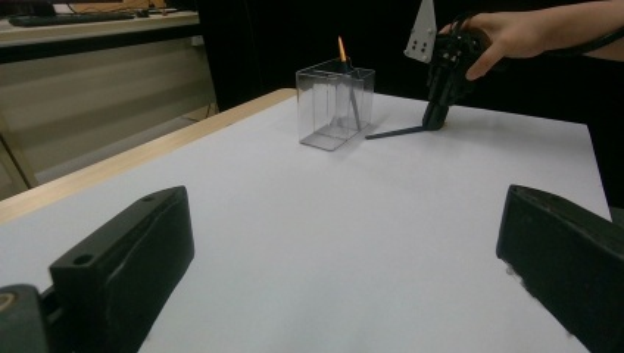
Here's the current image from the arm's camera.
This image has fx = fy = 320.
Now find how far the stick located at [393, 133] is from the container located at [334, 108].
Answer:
4.7 inches
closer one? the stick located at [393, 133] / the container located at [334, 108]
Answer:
The container
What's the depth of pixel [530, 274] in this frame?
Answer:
3.1 inches
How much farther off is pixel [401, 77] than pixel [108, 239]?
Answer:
38.8 inches
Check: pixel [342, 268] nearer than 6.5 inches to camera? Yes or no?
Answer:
No
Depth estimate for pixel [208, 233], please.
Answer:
11.8 inches
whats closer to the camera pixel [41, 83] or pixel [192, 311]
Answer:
Pixel [192, 311]
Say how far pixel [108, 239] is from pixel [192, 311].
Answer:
7.5 inches
